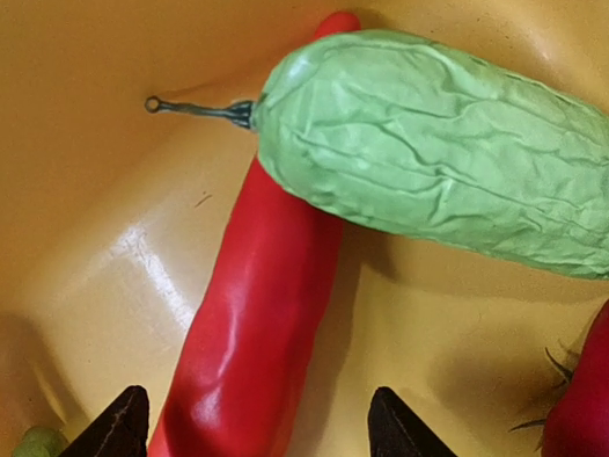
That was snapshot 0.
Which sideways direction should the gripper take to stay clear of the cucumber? left
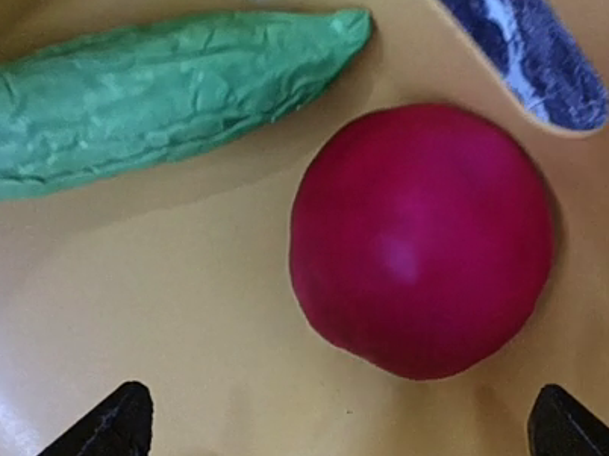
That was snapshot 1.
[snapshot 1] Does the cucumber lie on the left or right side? left
